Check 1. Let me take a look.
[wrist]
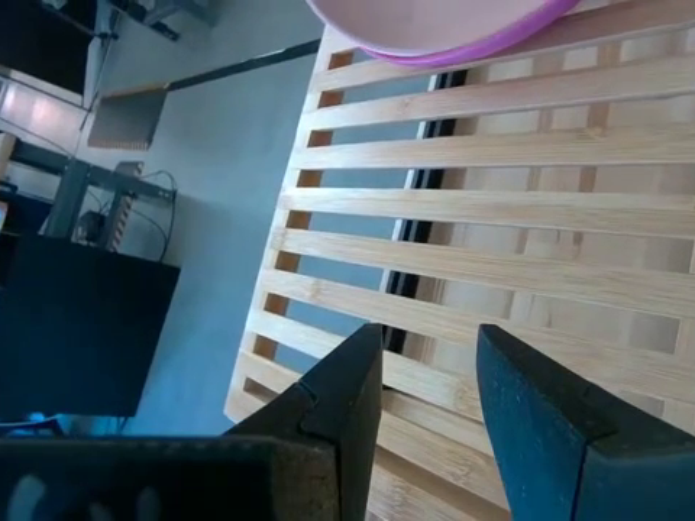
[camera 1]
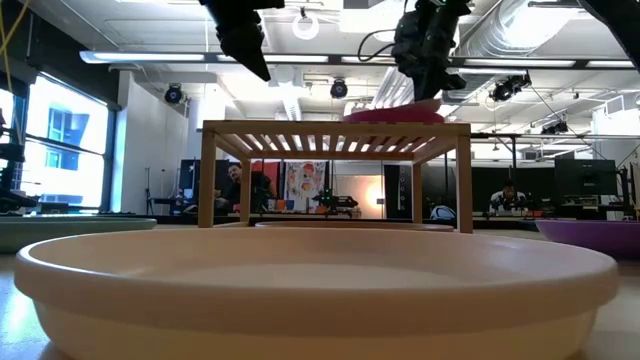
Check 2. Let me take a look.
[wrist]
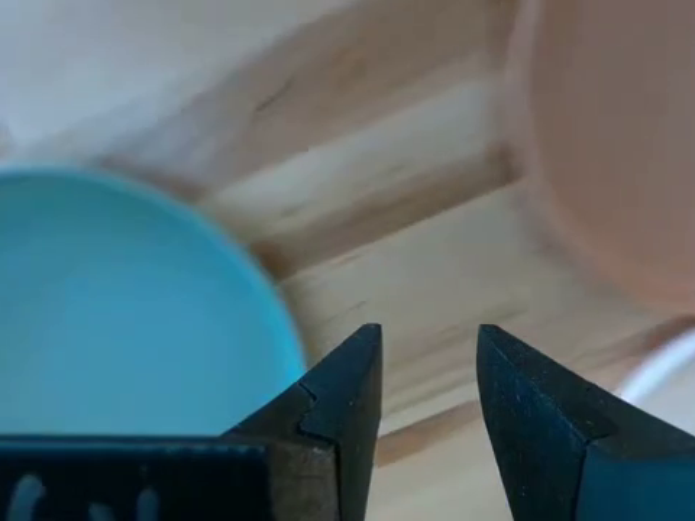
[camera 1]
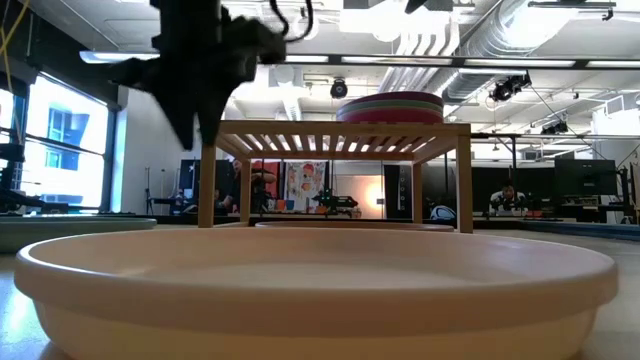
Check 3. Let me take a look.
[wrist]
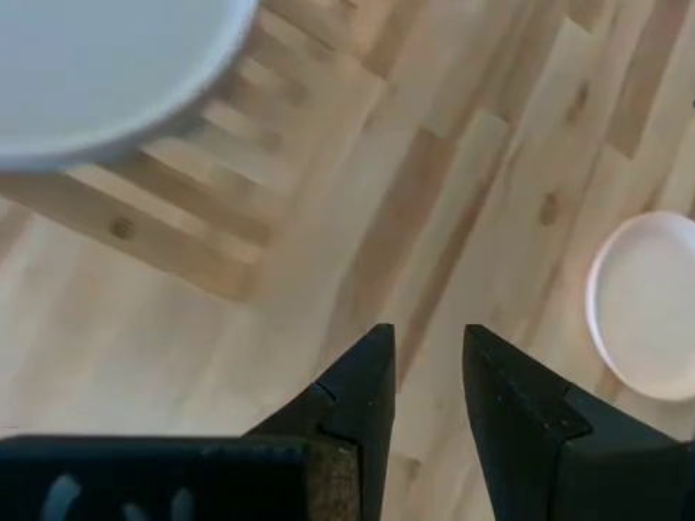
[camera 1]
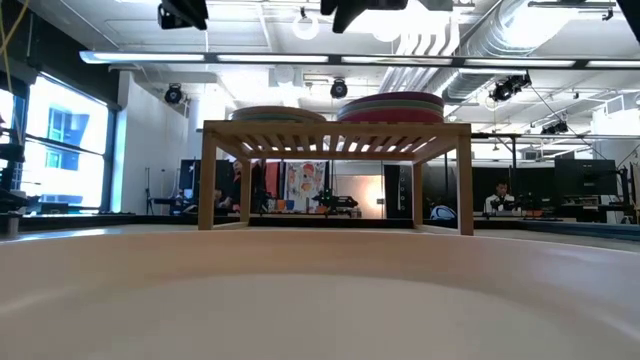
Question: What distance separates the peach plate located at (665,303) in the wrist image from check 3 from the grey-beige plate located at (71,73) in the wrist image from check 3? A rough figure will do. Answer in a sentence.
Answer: It comes to 0.5 meters.

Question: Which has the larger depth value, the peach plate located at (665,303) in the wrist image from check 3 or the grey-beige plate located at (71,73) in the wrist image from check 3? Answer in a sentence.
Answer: The farther one is the peach plate.

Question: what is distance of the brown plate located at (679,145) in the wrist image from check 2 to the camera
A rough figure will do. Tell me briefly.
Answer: Estimated at 0.2 meters.

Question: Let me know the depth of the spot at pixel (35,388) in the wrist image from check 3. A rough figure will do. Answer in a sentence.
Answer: The camera is 0.4 meters from the spot at pixel (35,388) in the wrist image from check 3.

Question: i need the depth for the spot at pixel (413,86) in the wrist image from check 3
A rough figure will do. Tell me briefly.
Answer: Looks like 0.4 meters.

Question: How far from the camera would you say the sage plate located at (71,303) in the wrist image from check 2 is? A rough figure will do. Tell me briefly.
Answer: Looks like 0.2 meters.

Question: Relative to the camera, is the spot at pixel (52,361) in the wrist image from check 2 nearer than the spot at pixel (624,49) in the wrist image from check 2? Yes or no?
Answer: No

